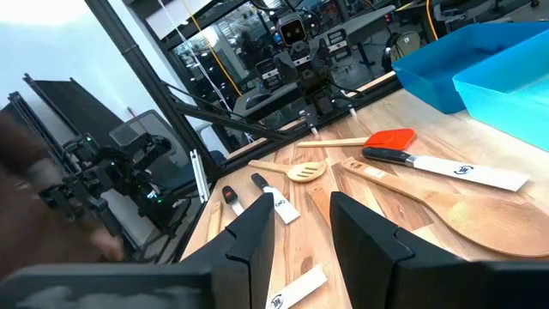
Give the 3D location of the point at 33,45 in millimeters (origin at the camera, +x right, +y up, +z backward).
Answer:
(-2208, 990, -2463)

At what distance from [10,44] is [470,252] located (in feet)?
11.09

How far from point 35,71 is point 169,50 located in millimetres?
1475

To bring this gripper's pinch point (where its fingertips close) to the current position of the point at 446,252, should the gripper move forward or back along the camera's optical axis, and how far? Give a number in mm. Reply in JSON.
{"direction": "back", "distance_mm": 48}

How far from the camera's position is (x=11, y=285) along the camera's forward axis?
35mm

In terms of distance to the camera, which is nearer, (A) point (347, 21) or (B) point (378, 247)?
(B) point (378, 247)

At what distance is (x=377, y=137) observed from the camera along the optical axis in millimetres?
511

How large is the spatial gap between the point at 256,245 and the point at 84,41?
3568 mm

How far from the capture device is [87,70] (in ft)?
9.26

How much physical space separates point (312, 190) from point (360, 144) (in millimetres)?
141

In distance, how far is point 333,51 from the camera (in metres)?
0.52

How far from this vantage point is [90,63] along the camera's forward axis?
111.77 inches

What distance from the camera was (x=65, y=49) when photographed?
2.67 m

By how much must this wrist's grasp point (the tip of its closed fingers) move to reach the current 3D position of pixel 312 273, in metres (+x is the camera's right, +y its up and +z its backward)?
(0.027, -0.118, -0.211)

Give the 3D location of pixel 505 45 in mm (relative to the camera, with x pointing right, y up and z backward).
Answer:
(433, 213, -529)

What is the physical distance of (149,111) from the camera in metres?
2.52

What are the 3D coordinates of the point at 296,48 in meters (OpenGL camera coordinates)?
(0.031, 0.205, -0.531)

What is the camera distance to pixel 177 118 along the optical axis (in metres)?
0.72

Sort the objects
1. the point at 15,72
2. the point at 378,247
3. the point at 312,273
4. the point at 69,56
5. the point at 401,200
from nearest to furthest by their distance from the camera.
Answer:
the point at 378,247 → the point at 312,273 → the point at 401,200 → the point at 15,72 → the point at 69,56

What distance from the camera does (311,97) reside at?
2.285ft

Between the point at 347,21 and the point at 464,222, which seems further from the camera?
the point at 347,21

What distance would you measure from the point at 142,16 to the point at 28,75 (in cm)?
144.2

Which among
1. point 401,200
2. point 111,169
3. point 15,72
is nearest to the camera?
point 401,200

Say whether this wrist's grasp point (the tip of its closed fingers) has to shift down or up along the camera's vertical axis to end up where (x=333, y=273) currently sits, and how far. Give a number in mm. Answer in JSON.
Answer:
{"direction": "down", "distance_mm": 113}

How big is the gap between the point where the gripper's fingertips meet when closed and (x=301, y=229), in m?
0.31

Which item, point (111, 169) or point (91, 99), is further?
point (91, 99)

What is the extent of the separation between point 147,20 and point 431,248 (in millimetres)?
4021
